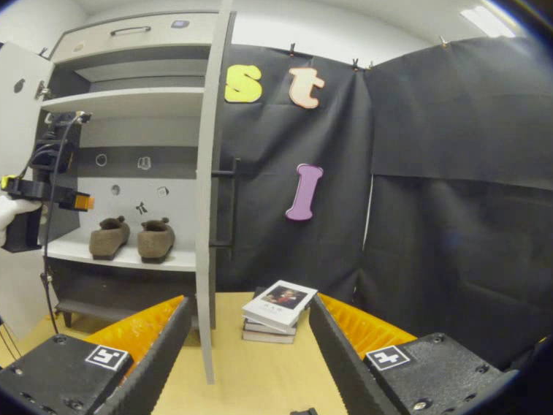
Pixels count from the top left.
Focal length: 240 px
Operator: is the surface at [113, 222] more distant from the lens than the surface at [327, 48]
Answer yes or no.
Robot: No.
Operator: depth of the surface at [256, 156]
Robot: Approximately 102.2 cm.
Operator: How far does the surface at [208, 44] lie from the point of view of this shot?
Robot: Approximately 41.0 cm.
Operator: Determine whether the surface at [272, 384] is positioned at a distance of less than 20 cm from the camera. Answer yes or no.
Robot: No.
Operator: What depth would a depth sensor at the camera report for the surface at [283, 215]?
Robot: Approximately 110.4 cm.
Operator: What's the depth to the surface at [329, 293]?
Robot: Approximately 125.1 cm.
